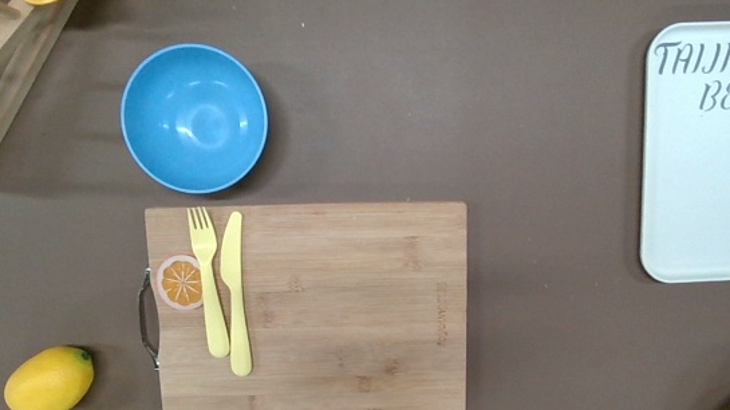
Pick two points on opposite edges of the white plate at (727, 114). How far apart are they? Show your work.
Physical size ≈ 26.4 cm
Edge pixels: (726, 23), (726, 279)
Apparent size = 279 − 23 = 256 px
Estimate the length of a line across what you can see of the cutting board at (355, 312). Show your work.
Physical size ≈ 32.3 cm
Edge pixels: (158, 316), (465, 311)
Apparent size = √((465 − 158)² + (316 − 311)²) = 307 px
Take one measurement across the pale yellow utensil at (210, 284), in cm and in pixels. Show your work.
Physical size ≈ 15.5 cm
Edge pixels: (198, 208), (222, 355)
Apparent size = √((222 − 198)² + (355 − 208)²) = 149 px
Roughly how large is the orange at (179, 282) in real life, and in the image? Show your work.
Physical size ≈ 5.6 cm
Edge pixels: (179, 255), (179, 308)
Apparent size = 308 − 255 = 53 px
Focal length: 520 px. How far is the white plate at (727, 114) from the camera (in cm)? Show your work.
Distance = focal length × physical size ÷ apparent size = 520 × 26.4 ÷ 256 = 53.6 cm
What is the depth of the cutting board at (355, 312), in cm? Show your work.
Distance = focal length × physical size ÷ apparent size = 520 × 32.3 ÷ 307 = 54.7 cm
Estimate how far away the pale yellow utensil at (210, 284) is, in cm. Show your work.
Distance = focal length × physical size ÷ apparent size = 520 × 15.5 ÷ 149 = 54.1 cm
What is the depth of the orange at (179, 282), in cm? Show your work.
Distance = focal length × physical size ÷ apparent size = 520 × 5.6 ÷ 53 = 54.9 cm
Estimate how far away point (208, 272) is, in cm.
53.2
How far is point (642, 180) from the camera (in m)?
0.54
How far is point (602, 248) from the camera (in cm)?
55.4
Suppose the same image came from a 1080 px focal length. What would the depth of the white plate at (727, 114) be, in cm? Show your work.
Distance = focal length × physical size ÷ apparent size = 1080 × 26.4 ÷ 256 = 111.4 cm
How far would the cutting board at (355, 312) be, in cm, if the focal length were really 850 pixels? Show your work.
Distance = focal length × physical size ÷ apparent size = 850 × 32.3 ÷ 307 = 89.4 cm
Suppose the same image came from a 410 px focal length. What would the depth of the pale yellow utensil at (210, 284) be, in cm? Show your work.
Distance = focal length × physical size ÷ apparent size = 410 × 15.5 ÷ 149 = 42.7 cm
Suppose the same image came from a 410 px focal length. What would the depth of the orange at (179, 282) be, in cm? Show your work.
Distance = focal length × physical size ÷ apparent size = 410 × 5.6 ÷ 53 = 43.3 cm
